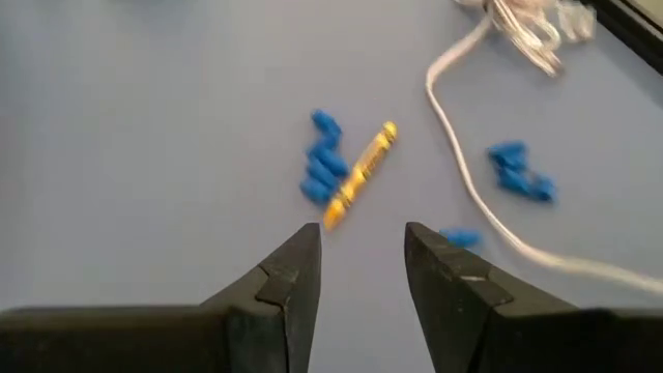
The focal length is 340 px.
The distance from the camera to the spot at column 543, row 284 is 20 cm.
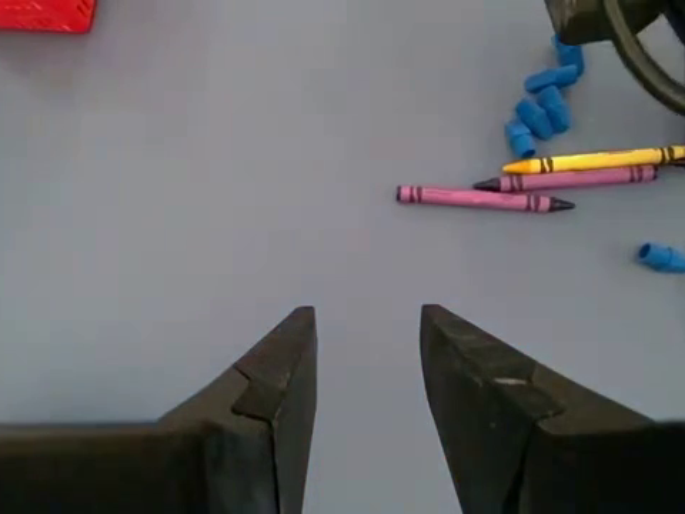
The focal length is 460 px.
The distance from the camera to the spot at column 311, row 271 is 25 cm.
